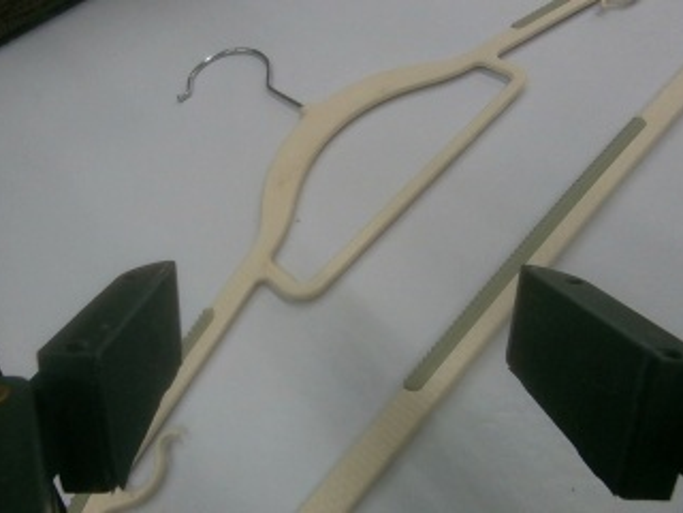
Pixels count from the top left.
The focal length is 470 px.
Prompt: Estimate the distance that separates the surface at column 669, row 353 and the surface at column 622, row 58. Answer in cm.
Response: 21.0cm

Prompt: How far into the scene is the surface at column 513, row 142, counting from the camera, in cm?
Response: 20.9cm

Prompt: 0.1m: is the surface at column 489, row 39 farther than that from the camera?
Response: yep

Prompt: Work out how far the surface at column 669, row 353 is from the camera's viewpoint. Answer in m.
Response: 0.069m

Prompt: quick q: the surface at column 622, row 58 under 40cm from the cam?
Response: yep

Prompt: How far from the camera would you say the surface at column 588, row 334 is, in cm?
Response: 7.9cm

